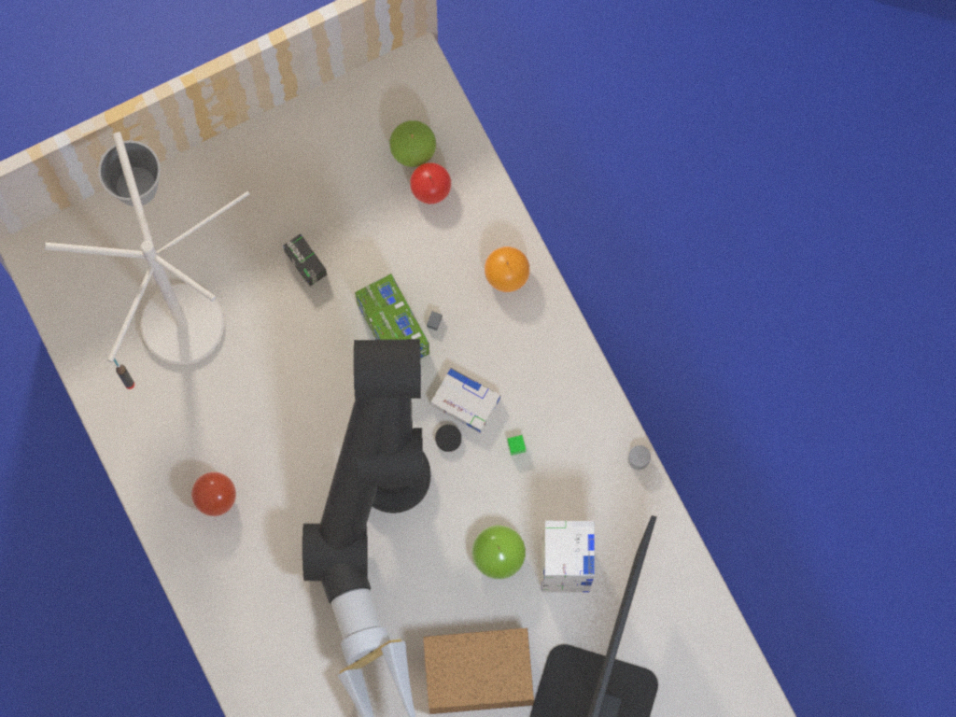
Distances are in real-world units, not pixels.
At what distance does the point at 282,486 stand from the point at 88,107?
1.074 m

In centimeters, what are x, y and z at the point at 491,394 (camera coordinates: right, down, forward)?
(2.0, 5.4, 405.0)

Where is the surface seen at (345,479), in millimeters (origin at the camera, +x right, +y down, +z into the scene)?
(-190, 174, 3870)

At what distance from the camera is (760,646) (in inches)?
181.19

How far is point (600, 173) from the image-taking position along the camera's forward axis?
4.783m

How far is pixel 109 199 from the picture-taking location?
414.2cm

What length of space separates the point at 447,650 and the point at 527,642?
0.384 ft

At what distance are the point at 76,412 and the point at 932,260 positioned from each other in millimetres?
1529

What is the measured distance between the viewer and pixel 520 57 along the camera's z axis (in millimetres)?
4829

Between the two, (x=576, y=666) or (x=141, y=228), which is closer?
(x=141, y=228)

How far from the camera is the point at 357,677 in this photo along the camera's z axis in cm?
393.3

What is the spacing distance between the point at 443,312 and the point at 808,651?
3.209ft

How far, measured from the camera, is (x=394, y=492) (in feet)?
13.093

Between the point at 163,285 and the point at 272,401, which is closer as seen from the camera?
the point at 163,285

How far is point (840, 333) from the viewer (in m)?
4.721

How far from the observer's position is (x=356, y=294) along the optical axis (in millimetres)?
4031

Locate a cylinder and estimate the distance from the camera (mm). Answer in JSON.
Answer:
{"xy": [639, 457], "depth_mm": 4027}
